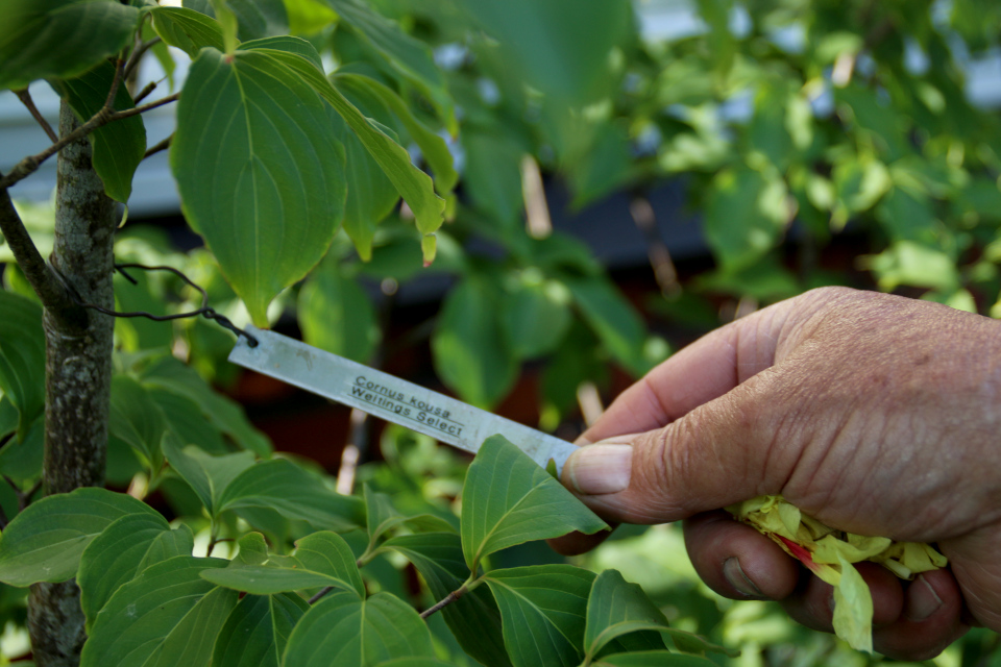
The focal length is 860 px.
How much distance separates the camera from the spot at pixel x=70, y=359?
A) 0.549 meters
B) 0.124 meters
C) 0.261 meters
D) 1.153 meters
C) 0.261 meters
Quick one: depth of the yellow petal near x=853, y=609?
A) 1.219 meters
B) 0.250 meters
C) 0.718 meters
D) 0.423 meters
B) 0.250 meters
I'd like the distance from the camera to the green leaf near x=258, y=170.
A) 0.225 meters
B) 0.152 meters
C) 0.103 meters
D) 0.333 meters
A) 0.225 meters
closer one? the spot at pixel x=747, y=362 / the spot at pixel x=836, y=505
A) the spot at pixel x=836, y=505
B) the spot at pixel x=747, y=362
A) the spot at pixel x=836, y=505
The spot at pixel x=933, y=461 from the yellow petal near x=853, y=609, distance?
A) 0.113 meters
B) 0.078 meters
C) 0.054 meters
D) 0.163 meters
C) 0.054 meters
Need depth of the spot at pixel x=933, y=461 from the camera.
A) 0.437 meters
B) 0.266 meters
B) 0.266 meters
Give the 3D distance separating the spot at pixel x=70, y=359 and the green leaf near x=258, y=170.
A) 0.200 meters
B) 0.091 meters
B) 0.091 meters
